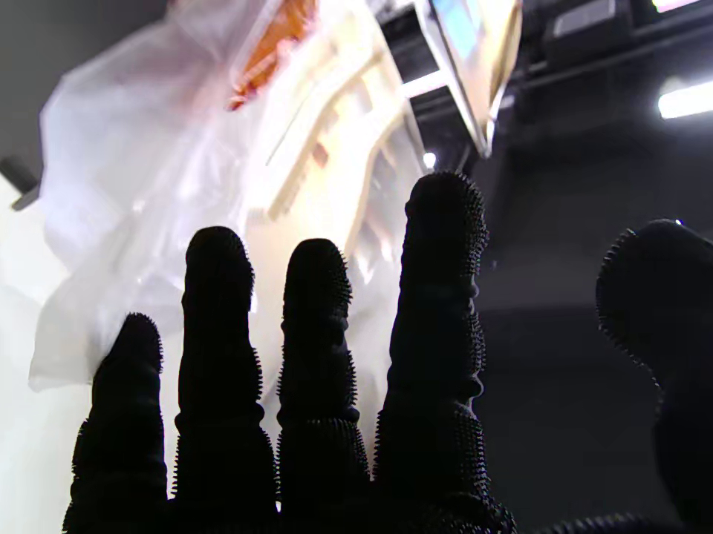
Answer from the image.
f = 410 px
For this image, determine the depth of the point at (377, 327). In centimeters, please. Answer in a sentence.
Looking through the camera, the point at (377, 327) is about 89.5cm away.
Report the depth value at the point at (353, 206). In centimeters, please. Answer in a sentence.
From the viewpoint of this photo, the point at (353, 206) is 88.1cm away.
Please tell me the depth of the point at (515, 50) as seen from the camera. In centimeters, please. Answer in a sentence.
The point at (515, 50) is at a depth of 207.4cm.
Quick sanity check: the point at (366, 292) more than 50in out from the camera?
no
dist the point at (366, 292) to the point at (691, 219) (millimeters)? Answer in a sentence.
The distance from the point at (366, 292) to the point at (691, 219) is 2413mm.
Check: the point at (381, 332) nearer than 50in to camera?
yes
